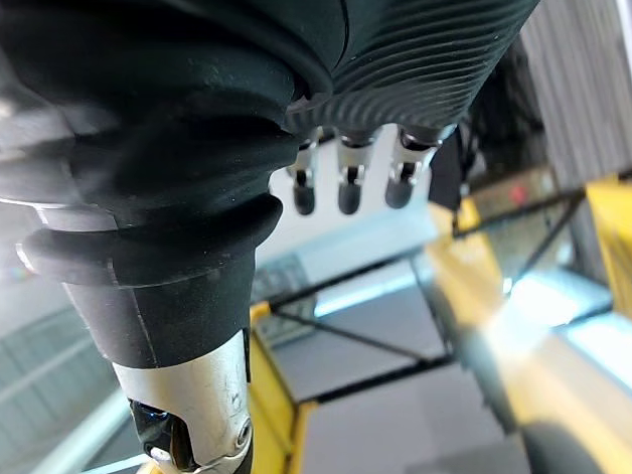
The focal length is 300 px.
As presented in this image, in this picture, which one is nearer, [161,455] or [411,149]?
[161,455]

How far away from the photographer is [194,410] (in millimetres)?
82

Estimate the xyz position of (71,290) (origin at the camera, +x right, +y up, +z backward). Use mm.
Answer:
(-53, -12, -63)

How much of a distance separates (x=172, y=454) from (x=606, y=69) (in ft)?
4.130

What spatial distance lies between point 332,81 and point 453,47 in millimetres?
28

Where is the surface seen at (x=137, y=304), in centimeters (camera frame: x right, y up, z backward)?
(-4.0, -1.5, -6.6)

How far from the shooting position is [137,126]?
0.047 meters

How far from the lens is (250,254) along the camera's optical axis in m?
0.076

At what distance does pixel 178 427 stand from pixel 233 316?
0.115 ft

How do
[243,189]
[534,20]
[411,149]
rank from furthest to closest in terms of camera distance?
[534,20] → [411,149] → [243,189]

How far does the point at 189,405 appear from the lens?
0.081 metres

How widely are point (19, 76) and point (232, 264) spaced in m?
0.047

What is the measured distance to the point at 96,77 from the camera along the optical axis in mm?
39

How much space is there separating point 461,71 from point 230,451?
12.5cm

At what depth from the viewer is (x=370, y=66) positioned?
70 millimetres

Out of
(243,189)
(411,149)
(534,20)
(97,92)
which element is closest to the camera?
(97,92)

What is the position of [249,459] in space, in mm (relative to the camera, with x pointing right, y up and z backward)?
(-24, -81, -106)

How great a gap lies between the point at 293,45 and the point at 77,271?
56mm

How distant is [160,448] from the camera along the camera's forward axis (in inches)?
3.15

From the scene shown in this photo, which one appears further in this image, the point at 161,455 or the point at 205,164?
the point at 161,455

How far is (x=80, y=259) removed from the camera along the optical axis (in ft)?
0.182

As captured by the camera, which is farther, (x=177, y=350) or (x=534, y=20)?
(x=534, y=20)

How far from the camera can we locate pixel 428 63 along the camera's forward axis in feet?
0.242
